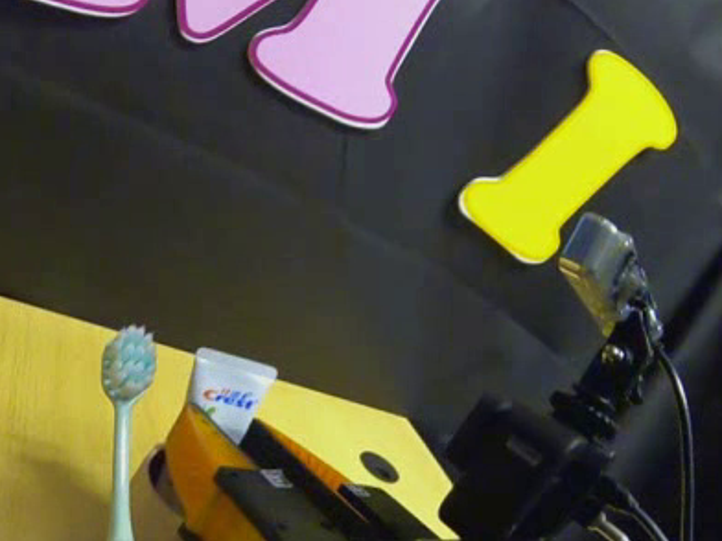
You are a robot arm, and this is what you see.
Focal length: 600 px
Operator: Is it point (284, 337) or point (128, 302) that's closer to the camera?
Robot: Pretty sure it's point (128, 302).
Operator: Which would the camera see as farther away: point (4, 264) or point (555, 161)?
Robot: The more distant is point (555, 161).
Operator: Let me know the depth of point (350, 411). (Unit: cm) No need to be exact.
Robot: I'd say 72 cm.
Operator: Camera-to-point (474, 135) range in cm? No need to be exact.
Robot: 59 cm, roughly.
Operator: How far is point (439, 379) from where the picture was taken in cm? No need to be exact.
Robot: Depth: 78 cm.
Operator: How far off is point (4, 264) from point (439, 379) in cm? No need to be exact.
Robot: Around 56 cm.
